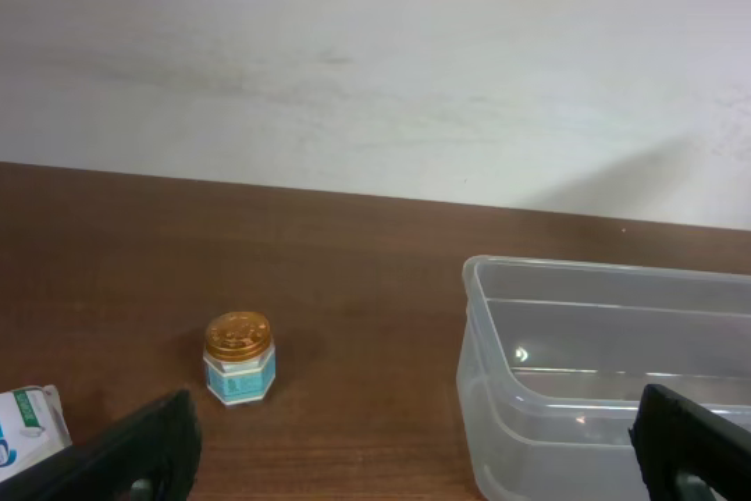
Prompt: From the jaws, how far left or right is the container @ column 584, row 329, in centimetres? Leave out the unit. Positive means left.
Response: -12.7

Prompt: Compared with the jaws, is the jar @ column 239, row 348 on the left or the right?
Response: left

Prompt: How far into the scene is the jar @ column 239, row 348, counting from the camera, in centimetres? Leave out the unit.
Response: 27.5

